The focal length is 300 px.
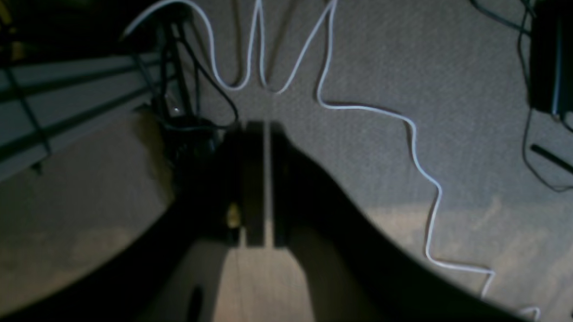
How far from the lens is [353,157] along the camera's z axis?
0.69m

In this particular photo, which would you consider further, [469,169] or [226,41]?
[469,169]

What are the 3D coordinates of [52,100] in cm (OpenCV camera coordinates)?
(-18.0, -4.7, 21.4)

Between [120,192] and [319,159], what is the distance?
1.534 ft

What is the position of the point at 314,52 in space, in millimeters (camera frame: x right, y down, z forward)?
(53, -211, 591)

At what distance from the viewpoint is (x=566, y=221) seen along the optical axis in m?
0.84

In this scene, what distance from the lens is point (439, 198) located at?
0.77 metres

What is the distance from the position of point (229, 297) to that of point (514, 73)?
87.6 centimetres

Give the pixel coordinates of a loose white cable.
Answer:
[350,107]

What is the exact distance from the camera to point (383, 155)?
701mm

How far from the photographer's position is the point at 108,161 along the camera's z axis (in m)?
0.63

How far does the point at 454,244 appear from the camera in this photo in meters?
0.83

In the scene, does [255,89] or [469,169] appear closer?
[255,89]

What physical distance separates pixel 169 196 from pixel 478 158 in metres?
0.73

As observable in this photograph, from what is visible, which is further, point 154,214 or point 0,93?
point 154,214

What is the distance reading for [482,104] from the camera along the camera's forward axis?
0.68 m

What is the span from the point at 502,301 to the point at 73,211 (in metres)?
1.23

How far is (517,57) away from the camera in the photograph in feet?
2.13
